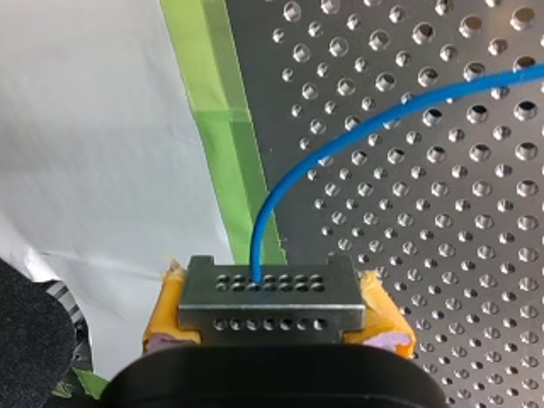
1. whats closer to the camera pixel x=475, y=325 or pixel x=82, y=220
Pixel x=475, y=325.
2. Estimate the distance that separates pixel x=361, y=170 and pixel x=220, y=175.
3.7 inches.
3. Estimate the distance from the camera to pixel x=342, y=124.
10.8 inches.
4. Estimate the camera's range to pixel x=220, y=175.
13.0 inches.
